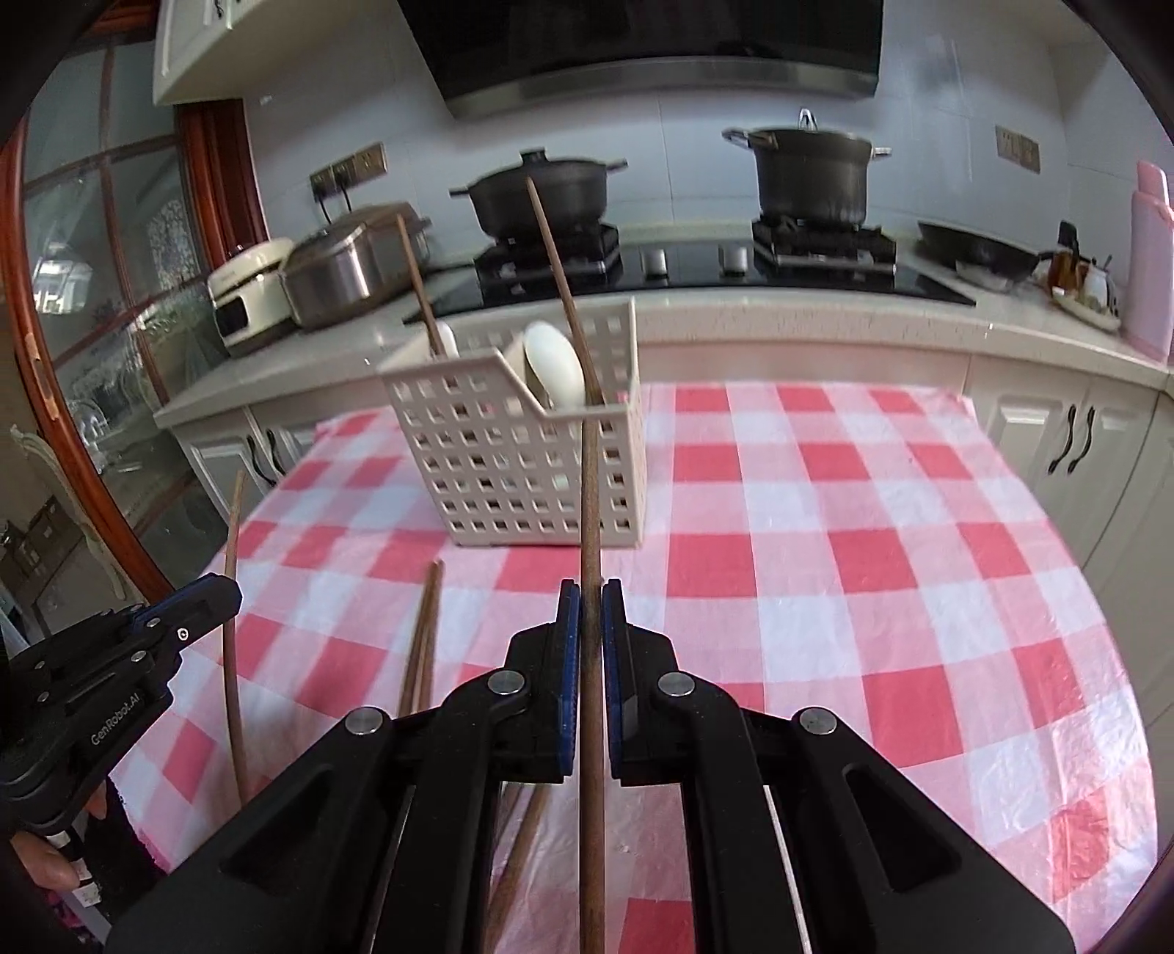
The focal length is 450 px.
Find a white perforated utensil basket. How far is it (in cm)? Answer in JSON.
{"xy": [495, 459], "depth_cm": 27.3}
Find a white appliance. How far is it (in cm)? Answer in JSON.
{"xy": [246, 289], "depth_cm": 71.7}
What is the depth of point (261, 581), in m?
0.325
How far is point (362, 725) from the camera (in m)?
0.063
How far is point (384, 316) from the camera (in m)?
0.681
